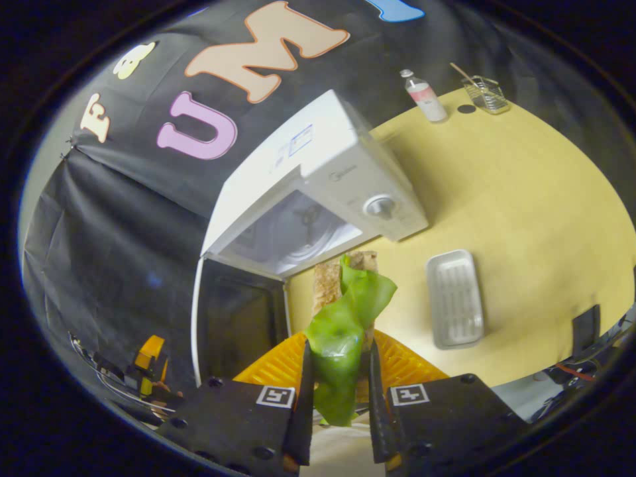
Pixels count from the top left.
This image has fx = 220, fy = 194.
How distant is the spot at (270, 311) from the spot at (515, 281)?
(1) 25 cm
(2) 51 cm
(2)
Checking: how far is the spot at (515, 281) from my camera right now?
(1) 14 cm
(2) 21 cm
(2)
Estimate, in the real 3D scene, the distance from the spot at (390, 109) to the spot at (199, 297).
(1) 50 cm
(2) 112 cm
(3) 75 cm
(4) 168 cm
(3)
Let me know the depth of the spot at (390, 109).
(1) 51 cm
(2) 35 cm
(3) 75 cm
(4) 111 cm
(1)
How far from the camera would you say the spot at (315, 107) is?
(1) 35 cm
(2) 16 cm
(1)
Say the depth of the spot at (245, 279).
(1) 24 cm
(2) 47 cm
(2)
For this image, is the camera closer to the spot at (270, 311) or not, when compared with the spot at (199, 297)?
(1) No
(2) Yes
(1)
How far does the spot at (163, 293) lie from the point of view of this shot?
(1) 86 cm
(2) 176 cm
(1)
